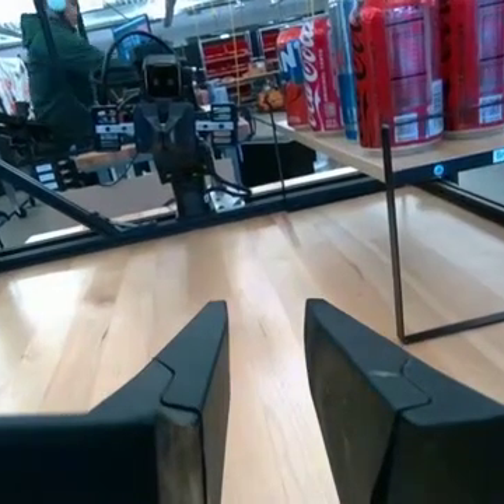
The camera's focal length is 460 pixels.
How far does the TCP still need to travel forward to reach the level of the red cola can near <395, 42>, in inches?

10.4 in

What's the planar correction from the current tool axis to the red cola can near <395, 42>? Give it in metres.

0.114 m right; 0.082 m up

